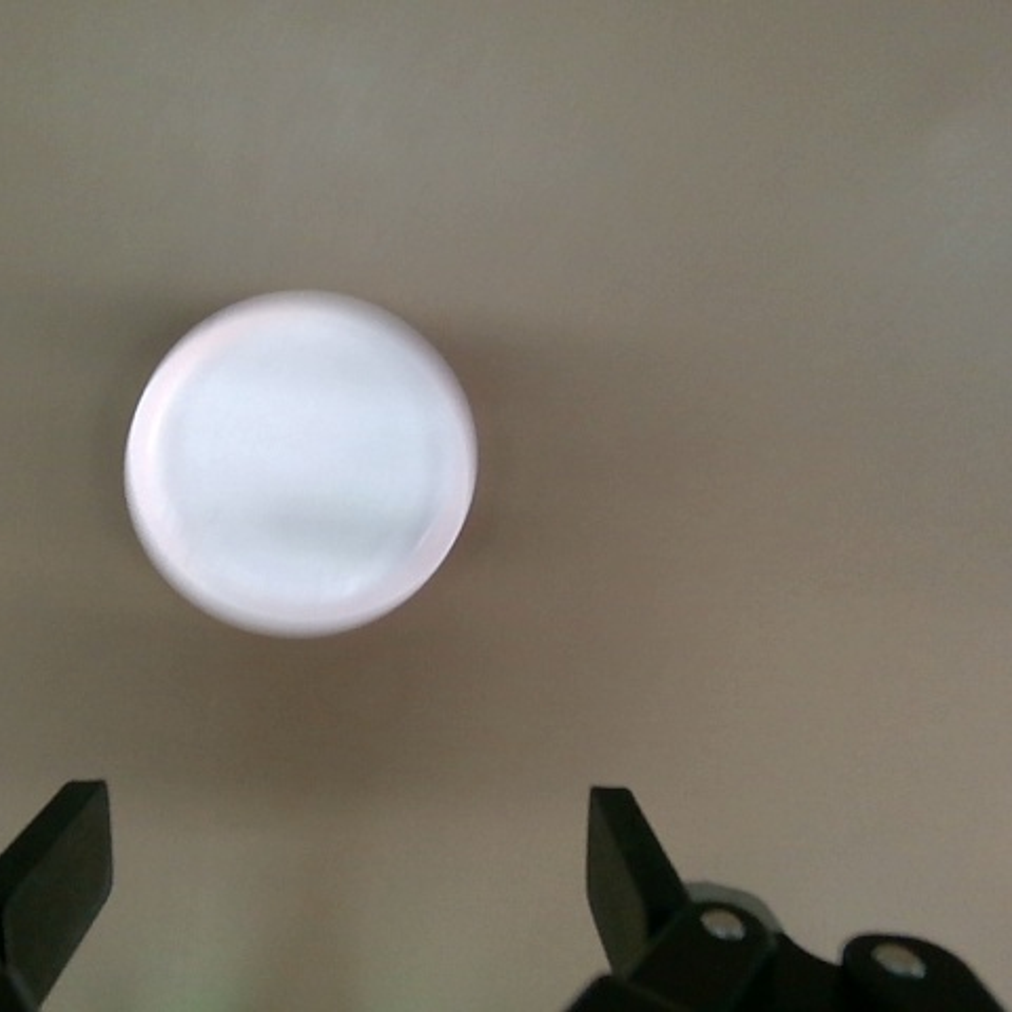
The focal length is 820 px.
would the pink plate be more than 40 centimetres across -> No
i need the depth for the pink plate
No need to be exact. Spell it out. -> Forty-five centimetres
